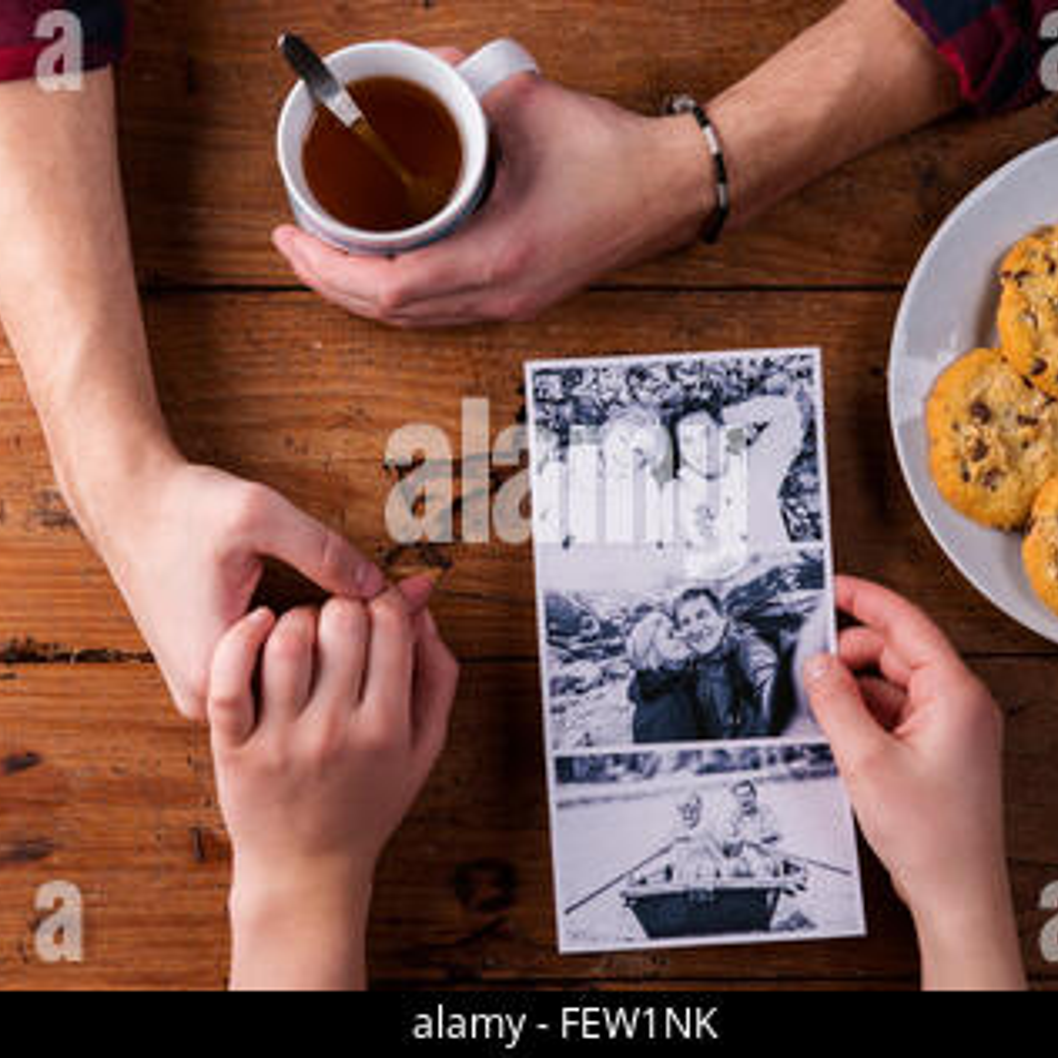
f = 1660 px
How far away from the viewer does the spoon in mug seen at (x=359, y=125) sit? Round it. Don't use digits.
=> Fifty-seven centimetres
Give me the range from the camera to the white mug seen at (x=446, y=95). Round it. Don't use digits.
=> Fifty-eight centimetres
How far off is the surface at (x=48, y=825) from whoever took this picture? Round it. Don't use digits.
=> Sixty-five centimetres
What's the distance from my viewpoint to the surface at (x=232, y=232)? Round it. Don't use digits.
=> Sixty-five centimetres
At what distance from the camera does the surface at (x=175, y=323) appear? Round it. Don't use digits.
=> Sixty-five centimetres
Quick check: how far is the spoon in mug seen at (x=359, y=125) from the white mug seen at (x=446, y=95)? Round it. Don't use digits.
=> Three centimetres
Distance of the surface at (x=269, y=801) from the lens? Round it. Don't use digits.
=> Sixty centimetres
